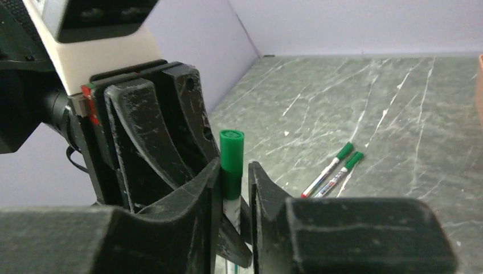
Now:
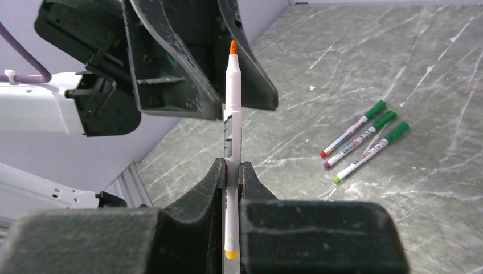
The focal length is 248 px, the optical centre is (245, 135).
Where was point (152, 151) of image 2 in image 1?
hidden
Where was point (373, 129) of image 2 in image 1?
[345, 169]
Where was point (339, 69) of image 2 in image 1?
[309, 115]
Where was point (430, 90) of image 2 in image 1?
[388, 131]
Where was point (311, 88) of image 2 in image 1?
[286, 133]
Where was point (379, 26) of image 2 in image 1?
[338, 76]
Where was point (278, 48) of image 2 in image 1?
[252, 97]
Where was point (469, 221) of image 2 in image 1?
hidden
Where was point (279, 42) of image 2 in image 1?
[252, 91]
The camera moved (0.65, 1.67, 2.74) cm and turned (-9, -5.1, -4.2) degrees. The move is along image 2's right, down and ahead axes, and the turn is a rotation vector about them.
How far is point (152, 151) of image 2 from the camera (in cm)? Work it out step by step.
Same point in image 1: hidden, so can't triangulate
Estimated depth: about 72.6 cm
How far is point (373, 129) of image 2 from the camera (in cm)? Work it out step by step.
Same point in image 1: (345, 169)
Lens distortion: small
Without the rotation = (345, 169) rotated by (9, 5.1, 4.2) degrees = (369, 139)
Shift in y = 139 - 129 = 10 px
Pixels from centre = 139 - 135 = 4 px
Depth = (focal length * move down - pixels from centre * move ahead) / shift = (248 * 1.67 - 4 * 2.74) / 10 = (414.16 - 10.96) / 10 = 403.2 / 10 = 40.3 cm
